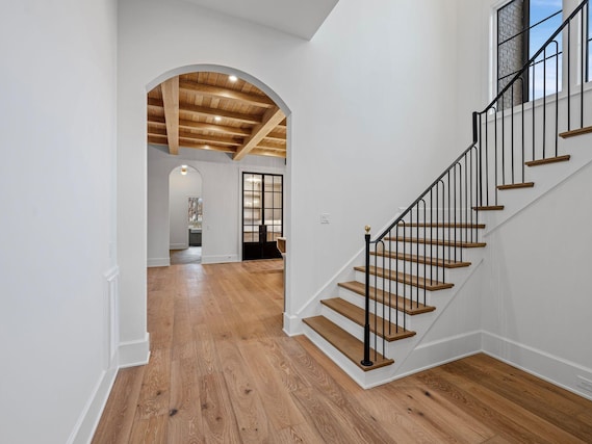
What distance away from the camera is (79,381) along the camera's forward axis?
156 cm

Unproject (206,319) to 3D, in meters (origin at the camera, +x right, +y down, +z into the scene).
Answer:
(-1.07, 1.18, 3.56)

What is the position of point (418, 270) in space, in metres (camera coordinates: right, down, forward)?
(1.20, 0.48, 2.81)

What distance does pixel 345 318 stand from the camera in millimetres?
2786

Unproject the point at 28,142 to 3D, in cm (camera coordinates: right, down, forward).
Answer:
(-96, -28, 109)

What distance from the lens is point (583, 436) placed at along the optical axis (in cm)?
164

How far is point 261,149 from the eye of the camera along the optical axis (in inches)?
316

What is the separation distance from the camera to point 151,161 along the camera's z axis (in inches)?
304

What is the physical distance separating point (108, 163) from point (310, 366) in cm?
224

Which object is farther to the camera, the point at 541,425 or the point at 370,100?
the point at 370,100

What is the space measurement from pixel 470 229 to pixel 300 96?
2.24 m

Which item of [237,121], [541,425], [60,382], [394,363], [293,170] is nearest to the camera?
[60,382]

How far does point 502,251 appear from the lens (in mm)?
2686

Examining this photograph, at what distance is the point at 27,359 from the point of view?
3.47ft

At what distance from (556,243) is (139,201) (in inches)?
136

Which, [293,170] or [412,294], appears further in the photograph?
[293,170]

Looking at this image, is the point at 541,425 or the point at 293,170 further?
the point at 293,170

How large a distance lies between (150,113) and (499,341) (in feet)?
20.1

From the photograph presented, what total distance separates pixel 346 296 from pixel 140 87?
9.12ft

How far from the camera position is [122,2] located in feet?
8.20

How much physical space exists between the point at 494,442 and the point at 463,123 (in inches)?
153

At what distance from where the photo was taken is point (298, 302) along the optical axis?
313cm

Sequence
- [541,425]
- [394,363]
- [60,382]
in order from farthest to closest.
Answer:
[394,363] → [541,425] → [60,382]
